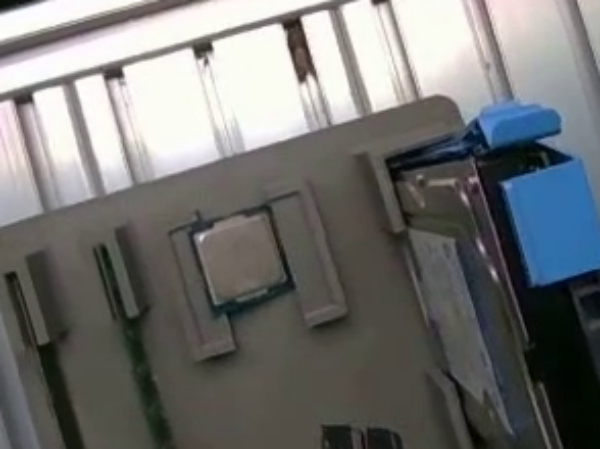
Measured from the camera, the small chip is 326 millimeters away.
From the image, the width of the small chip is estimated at 31 millimeters.
